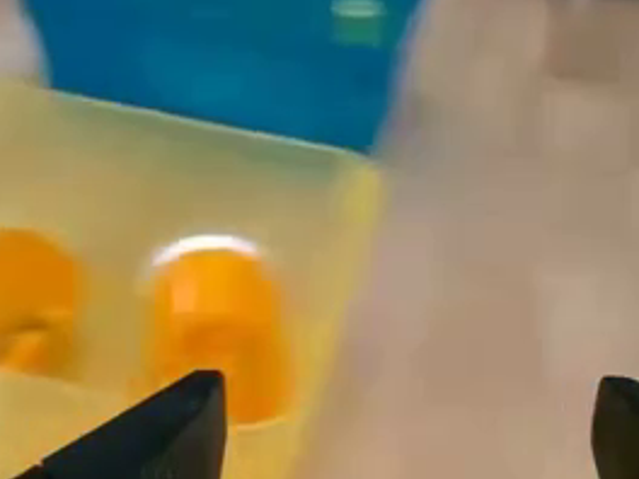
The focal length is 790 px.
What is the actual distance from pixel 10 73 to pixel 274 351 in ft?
0.955

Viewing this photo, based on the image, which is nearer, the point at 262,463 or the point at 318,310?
the point at 262,463

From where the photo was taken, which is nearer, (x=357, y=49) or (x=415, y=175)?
(x=357, y=49)

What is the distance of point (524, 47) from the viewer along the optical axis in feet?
1.822

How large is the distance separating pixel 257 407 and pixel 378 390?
0.229ft

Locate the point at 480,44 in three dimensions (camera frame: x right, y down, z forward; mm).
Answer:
(113, -135, 551)

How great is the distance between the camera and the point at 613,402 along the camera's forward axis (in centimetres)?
9.8

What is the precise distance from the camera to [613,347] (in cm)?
30.7

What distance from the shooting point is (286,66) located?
362 mm

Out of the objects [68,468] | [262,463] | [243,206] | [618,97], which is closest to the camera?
[68,468]

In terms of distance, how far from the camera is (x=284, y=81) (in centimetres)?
36.6

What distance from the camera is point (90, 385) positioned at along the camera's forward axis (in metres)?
0.262

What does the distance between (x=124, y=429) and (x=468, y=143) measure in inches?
14.50

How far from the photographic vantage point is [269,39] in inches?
14.02

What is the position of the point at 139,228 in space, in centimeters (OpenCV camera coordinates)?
(-7.1, -0.4, 31.0)

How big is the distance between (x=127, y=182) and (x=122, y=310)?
0.159ft

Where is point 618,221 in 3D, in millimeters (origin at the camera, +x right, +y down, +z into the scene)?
(148, -9, 384)

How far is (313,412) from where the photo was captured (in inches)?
10.38

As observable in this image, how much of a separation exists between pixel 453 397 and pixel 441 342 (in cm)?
2.9

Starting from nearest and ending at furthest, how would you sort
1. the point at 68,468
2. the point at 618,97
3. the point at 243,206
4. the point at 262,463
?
the point at 68,468, the point at 262,463, the point at 243,206, the point at 618,97

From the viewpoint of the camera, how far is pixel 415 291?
1.058 feet

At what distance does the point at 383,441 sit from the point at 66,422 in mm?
110

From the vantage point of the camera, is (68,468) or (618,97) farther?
(618,97)
